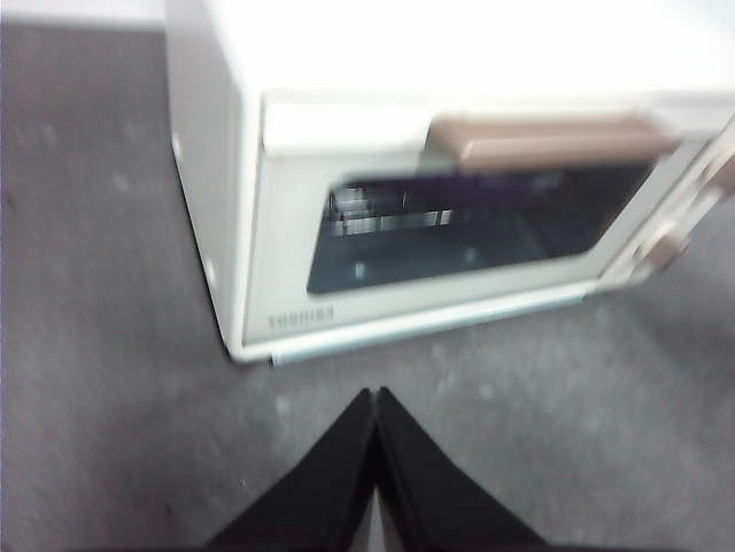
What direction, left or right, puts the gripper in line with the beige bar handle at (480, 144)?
Confirmed: right.
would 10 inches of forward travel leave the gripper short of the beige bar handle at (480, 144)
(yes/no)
no
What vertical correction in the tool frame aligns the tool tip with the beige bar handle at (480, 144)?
Move 1.8 inches up.
